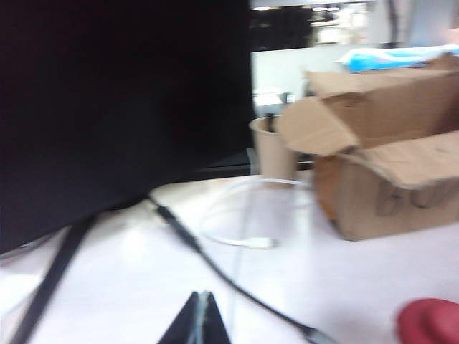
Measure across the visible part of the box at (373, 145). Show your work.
Physical size ≈ 19.7 cm
Edges: (364, 73), (385, 234)
Size in pixels = √((385 - 364)² + (234 - 73)²) = 162 px
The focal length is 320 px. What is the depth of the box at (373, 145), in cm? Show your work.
Depth = focal length × physical size / size in pixels = 320 × 19.7 / 162 = 38.9 cm
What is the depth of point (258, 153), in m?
0.48
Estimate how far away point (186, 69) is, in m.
0.37
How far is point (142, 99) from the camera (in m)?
0.35
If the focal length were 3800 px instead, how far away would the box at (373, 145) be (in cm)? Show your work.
Depth = focal length × physical size / size in pixels = 3800 × 19.7 / 162 = 462.1 cm
